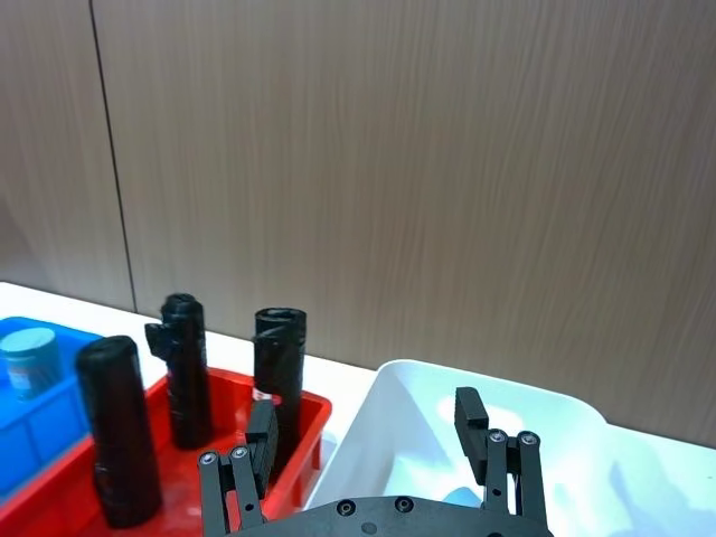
pixel (426, 357) vs pixel (110, 282) closest: pixel (426, 357)
greater camera distance (pixel (495, 171), pixel (148, 232)): pixel (148, 232)
pixel (41, 480) depth from viewpoint: 32.8 cm
pixel (501, 59) camera distance: 43.1 cm
camera range to pixel (632, 289): 46.5 cm
